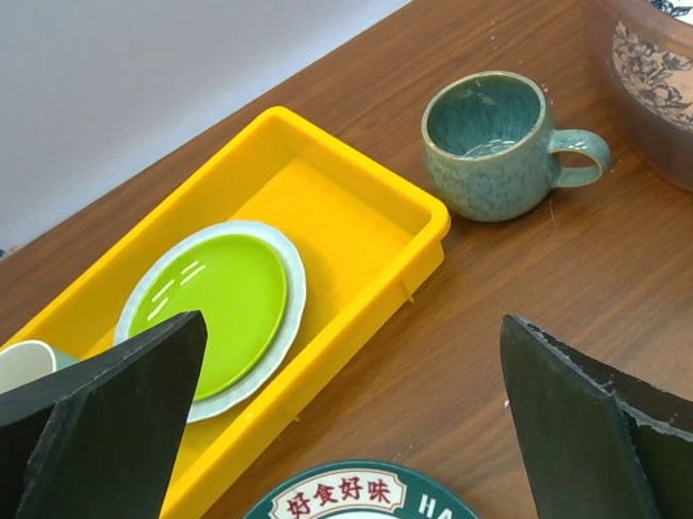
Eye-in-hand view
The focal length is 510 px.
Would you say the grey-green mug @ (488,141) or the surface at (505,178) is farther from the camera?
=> The grey-green mug @ (488,141).
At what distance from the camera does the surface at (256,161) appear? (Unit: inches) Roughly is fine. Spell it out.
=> Twenty inches.
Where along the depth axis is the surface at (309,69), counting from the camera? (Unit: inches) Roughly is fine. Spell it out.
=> Twenty-five inches.
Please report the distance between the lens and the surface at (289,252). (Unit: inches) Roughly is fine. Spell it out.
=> Seventeen inches.
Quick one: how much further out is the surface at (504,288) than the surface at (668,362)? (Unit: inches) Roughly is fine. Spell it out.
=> Three inches.
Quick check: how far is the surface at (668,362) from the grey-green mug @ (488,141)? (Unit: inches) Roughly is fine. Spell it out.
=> Nine inches.
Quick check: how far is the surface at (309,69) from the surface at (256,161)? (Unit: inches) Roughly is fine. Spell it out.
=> Seven inches.
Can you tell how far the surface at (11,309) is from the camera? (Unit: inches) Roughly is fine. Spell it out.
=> Twenty-three inches.
